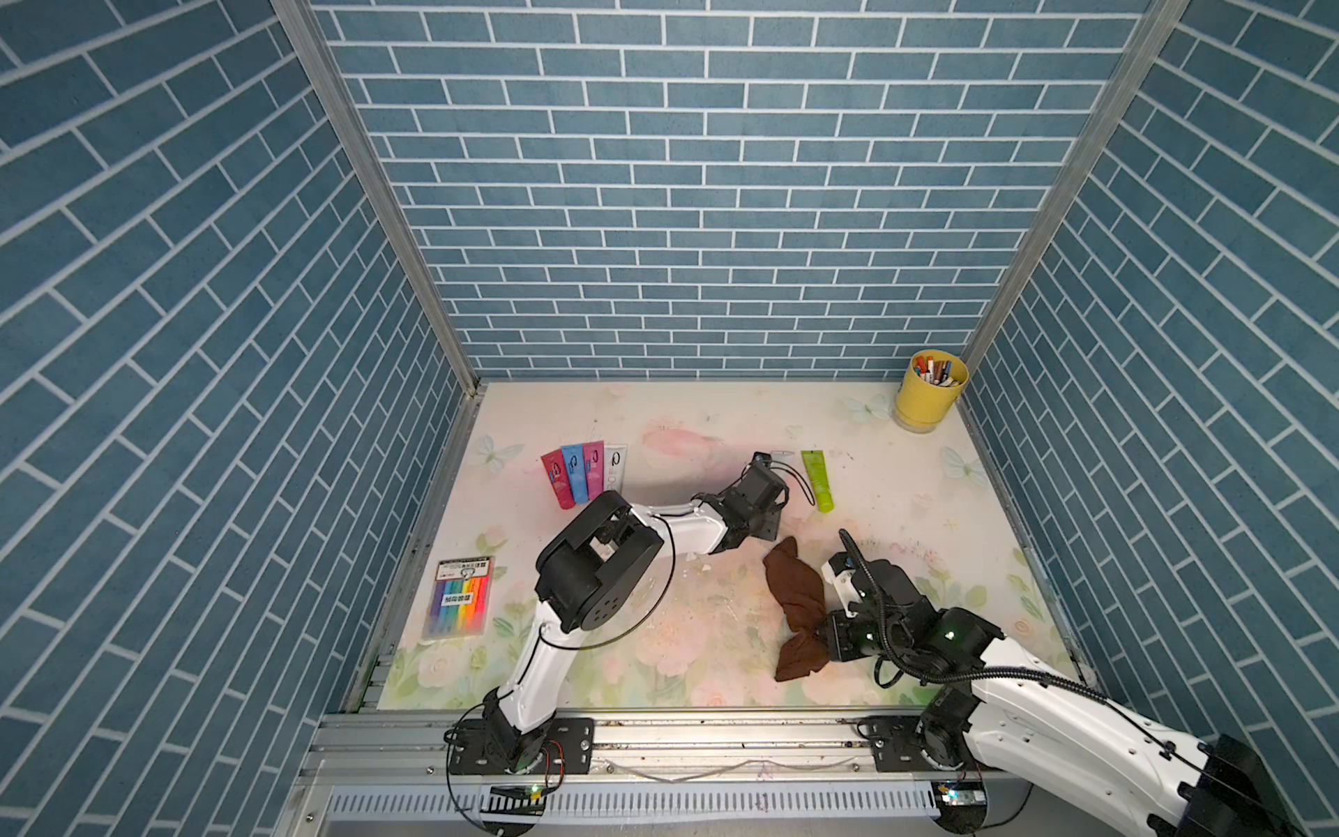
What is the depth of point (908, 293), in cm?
108.5
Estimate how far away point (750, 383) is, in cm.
126.6
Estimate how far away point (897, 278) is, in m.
1.059
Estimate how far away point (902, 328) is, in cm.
116.5
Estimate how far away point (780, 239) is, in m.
0.986
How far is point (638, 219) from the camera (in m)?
0.955
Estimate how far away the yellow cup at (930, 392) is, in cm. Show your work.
Edges: (916, 434), (944, 350)
Actual size ~ 18.6 cm
Size in pixels = sqrt((944 - 916)**2 + (434 - 350)**2) = 89 px
Focal length ~ 510 px
Distance = focal length * actual size / size in pixels = 510 * 18.6 / 89 = 106.6 cm
